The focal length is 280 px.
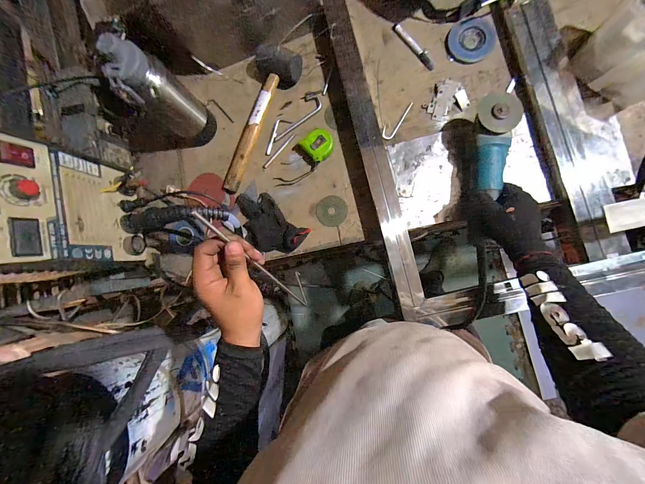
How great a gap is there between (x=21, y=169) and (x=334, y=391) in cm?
42.6

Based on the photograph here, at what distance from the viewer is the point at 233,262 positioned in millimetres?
343

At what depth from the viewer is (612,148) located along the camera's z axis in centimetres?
52.5

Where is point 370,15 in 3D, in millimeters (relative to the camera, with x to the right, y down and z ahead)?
(104, -494, 609)

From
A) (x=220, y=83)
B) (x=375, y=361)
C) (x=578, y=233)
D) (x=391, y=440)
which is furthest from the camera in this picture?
(x=220, y=83)

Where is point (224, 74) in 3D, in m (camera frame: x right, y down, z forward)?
(-0.228, -0.388, 0.645)

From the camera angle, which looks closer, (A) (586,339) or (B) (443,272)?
(A) (586,339)

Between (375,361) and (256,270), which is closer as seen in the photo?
(375,361)

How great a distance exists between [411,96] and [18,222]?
67.6 cm

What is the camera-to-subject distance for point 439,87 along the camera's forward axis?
58.8 cm

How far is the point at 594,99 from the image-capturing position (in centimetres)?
53.8

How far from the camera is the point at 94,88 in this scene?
52.6cm

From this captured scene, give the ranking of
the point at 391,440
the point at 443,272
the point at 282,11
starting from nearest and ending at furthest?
the point at 391,440, the point at 282,11, the point at 443,272

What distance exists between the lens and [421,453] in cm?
18.0

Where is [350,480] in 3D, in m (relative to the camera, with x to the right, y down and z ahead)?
(0.018, 0.152, 0.178)

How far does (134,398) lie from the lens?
1.523ft

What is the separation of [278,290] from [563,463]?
1.25m

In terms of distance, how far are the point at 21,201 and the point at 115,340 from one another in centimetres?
31.1

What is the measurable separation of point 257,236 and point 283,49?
390mm

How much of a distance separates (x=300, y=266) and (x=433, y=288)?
24.65 inches

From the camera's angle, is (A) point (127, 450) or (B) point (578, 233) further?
(B) point (578, 233)

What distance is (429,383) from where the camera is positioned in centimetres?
25.6

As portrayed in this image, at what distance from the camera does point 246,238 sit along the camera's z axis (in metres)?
0.63
